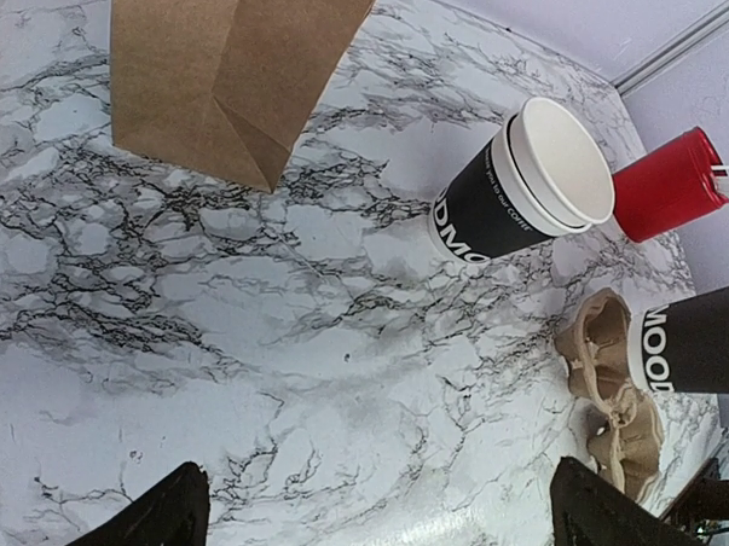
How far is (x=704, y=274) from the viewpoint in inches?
22.05

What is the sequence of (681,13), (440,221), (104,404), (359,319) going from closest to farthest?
1. (104,404)
2. (359,319)
3. (440,221)
4. (681,13)

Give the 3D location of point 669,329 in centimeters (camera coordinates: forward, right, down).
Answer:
(22.5, 20.9, 3.8)

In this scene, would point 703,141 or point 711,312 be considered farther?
point 703,141

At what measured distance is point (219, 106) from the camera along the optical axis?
20.1cm

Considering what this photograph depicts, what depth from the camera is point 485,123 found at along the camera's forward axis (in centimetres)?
40.1

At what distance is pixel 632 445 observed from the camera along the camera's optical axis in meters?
0.332

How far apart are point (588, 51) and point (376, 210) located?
61.9 centimetres

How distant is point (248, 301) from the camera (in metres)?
0.243

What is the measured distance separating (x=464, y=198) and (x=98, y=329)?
0.806 feet

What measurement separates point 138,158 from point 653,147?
87.1cm

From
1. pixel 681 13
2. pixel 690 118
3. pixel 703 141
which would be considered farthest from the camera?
pixel 690 118

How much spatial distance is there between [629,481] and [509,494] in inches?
5.93

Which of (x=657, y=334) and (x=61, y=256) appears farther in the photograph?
(x=657, y=334)

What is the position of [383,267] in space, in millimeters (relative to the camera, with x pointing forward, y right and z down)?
(291, 14, -4)

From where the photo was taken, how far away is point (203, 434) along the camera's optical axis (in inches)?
8.17

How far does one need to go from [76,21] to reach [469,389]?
443 mm

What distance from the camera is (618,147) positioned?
1.809 feet

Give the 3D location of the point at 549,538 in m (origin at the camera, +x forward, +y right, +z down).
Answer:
(0.278, 0.159, 0.231)

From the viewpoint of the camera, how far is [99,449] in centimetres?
17.9

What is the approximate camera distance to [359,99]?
1.097ft
